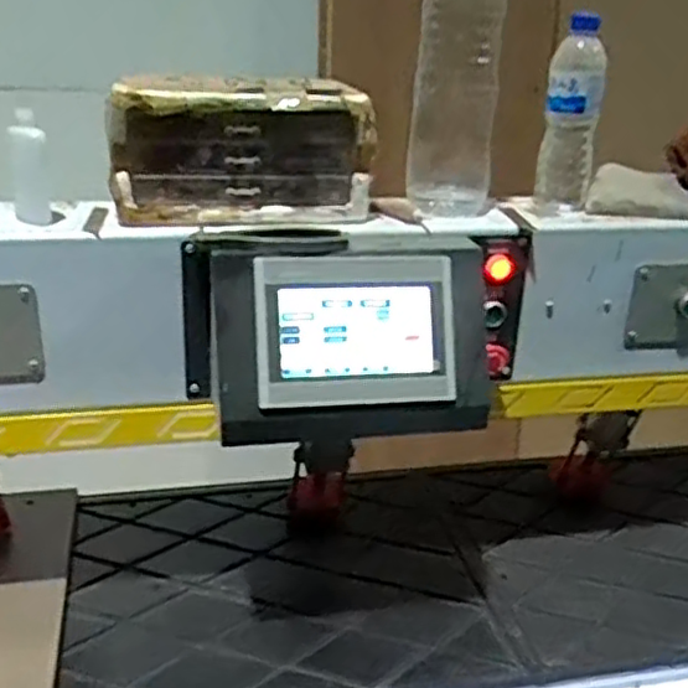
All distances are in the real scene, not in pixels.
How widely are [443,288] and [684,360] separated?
1.364ft

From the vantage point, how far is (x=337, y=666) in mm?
908

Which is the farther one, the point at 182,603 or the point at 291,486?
the point at 291,486

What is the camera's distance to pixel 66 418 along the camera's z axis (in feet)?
2.892

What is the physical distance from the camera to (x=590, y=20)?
0.906 m

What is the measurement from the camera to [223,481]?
48.02 inches

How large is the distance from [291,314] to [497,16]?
380mm

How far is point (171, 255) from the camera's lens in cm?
84.8

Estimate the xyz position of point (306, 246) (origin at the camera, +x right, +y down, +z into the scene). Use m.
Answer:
(-0.036, -0.095, 0.803)

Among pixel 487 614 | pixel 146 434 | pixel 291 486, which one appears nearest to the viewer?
pixel 146 434

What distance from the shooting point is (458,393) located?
0.830 m

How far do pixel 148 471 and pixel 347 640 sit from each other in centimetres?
43.9

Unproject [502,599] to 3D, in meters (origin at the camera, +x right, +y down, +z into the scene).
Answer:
(0.199, 0.321, 1.032)

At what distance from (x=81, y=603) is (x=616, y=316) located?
0.736 metres

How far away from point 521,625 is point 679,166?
1.901 feet

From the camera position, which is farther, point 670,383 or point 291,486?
point 291,486

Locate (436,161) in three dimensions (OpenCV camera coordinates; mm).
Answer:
(107, -210, 957)

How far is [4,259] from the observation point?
829mm

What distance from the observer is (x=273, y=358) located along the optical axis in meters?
0.802

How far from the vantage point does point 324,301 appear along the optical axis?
0.816 metres

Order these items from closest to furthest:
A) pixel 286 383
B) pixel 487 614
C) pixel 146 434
pixel 286 383, pixel 146 434, pixel 487 614

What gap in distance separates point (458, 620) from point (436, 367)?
1.157 feet

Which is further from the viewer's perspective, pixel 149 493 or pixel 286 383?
pixel 149 493
